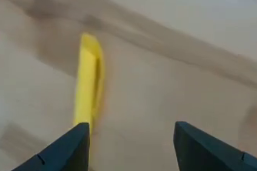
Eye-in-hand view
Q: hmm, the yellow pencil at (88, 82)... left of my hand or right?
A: The yellow pencil at (88, 82) is positioned to the gripper's left.
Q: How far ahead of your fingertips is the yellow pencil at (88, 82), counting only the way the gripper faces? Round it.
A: The along-axis distance from the fingertips to the yellow pencil at (88, 82) works out to 5 centimeters.
